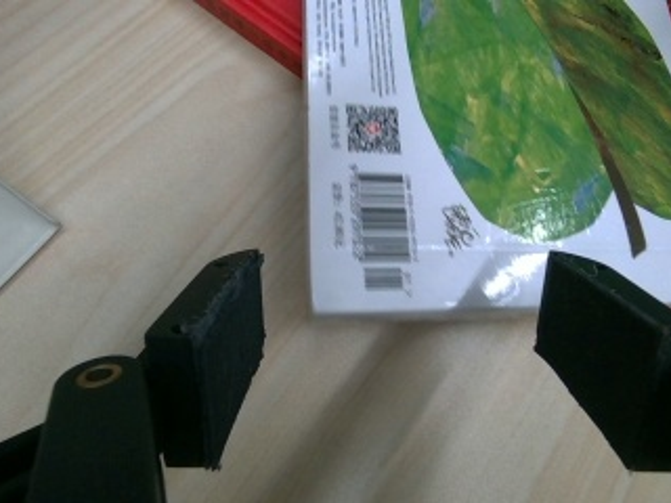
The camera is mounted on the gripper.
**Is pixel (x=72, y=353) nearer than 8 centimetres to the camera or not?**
no

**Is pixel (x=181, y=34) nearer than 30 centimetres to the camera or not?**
yes

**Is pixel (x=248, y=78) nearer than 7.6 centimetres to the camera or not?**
no

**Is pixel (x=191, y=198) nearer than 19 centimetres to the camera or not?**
yes

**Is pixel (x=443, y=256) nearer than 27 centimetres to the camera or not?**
yes

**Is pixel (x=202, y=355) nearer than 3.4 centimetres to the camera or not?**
no

